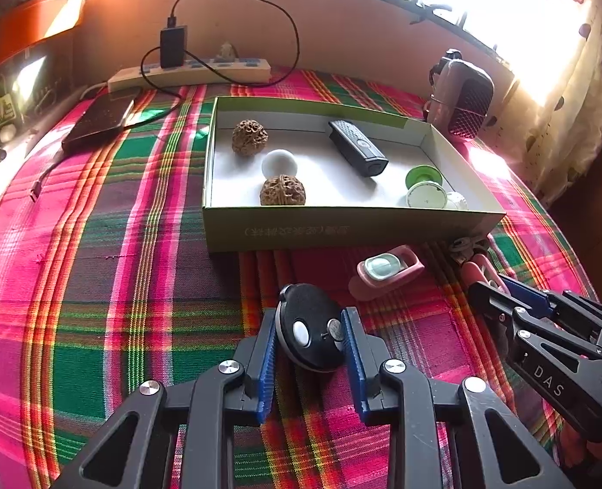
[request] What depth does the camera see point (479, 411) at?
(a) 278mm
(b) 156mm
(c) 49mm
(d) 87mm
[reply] (c)
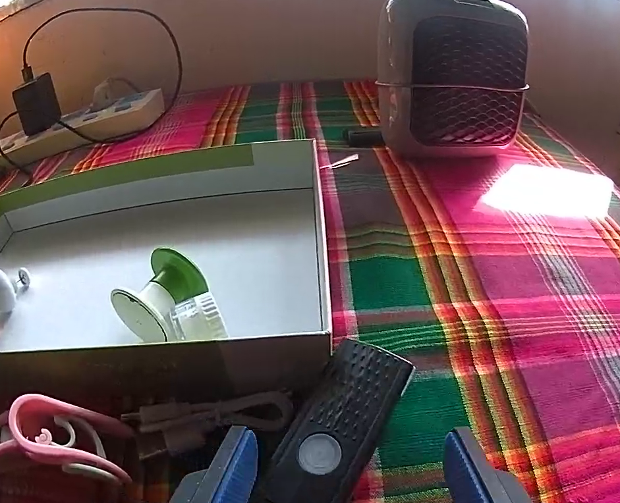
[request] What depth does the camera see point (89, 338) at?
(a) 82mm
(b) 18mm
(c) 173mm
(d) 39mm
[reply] (c)
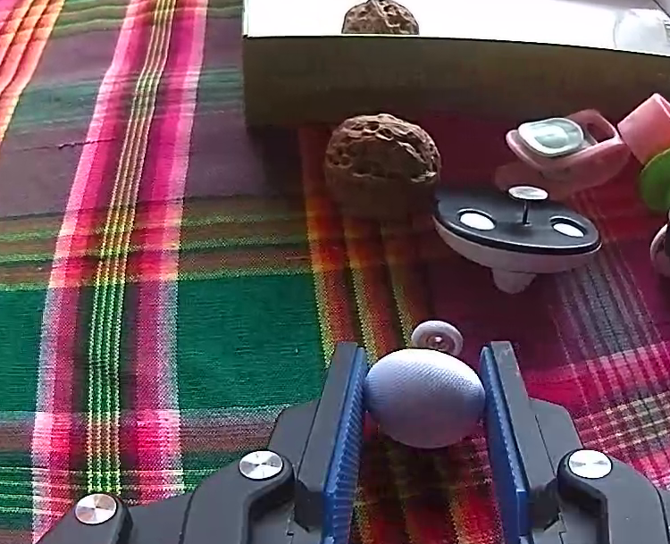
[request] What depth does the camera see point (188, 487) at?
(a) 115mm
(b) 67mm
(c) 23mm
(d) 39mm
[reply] (a)
